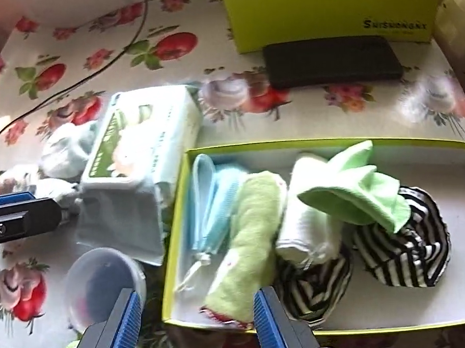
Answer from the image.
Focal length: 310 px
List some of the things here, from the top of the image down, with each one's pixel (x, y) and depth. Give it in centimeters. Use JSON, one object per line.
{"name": "black smartphone", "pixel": [322, 61], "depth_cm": 30.7}
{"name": "tissue pack", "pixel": [129, 179], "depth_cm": 24.5}
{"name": "light green cloth", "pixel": [350, 190], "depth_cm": 18.5}
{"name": "blue face mask", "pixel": [213, 190], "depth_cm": 26.1}
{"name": "white rolled cloth", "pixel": [308, 236], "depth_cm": 20.1}
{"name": "black striped cloth", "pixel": [417, 255], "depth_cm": 18.4}
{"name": "green rolled towel", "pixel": [247, 266], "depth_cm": 20.0}
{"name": "clear plastic cup", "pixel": [93, 284], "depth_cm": 23.1}
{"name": "black striped cloth", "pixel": [309, 294], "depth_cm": 20.7}

